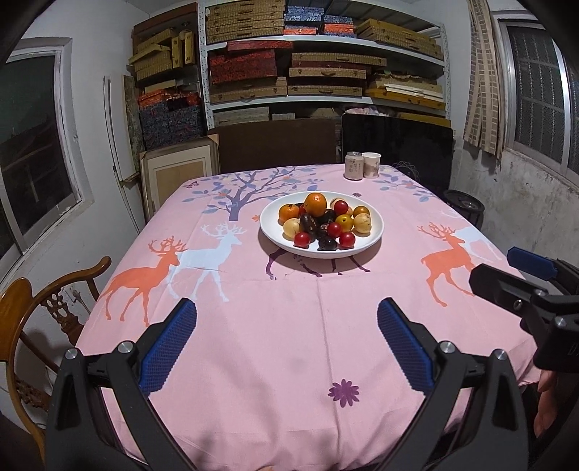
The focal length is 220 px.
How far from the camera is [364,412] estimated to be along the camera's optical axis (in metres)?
0.170

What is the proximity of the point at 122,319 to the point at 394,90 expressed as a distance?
1.843 meters

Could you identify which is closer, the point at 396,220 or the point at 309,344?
the point at 309,344

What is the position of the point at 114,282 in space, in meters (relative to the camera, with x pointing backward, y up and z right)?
(-0.338, -0.087, -0.338)

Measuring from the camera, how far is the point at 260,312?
305 mm

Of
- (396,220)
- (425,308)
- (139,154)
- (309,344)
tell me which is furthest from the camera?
(139,154)

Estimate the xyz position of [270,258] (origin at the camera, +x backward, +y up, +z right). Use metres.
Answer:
(-0.405, -0.036, -0.029)

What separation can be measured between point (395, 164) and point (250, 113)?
110.9cm

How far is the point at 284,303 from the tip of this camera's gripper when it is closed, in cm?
19.7

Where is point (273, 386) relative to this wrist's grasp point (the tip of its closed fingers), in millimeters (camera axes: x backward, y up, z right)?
(-79, -130, -13)

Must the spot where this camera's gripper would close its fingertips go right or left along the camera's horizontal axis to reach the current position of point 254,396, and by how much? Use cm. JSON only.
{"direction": "left", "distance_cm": 3.5}

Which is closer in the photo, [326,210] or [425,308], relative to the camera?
[425,308]

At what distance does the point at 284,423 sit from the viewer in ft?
0.557

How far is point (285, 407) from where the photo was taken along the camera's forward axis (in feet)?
0.609

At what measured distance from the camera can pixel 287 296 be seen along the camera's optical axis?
1.083 ft

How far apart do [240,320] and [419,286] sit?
0.955 feet

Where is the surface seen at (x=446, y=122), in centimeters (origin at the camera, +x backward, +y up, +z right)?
(-127.5, 94.6, 131.0)

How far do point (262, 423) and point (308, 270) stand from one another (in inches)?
10.04

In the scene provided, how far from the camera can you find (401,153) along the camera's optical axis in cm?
139.8

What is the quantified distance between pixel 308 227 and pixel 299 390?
27.9 cm

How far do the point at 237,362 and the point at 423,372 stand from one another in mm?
233

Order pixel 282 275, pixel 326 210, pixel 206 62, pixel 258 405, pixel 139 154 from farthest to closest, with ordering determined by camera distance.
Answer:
pixel 139 154 → pixel 206 62 → pixel 326 210 → pixel 282 275 → pixel 258 405

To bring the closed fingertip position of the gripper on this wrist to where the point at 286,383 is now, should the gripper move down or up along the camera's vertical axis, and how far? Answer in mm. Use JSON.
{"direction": "down", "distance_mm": 128}

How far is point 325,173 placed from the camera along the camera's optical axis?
2.565 feet

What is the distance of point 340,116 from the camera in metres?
1.449

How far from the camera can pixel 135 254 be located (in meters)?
0.410

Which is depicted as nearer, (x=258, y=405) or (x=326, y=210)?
(x=258, y=405)
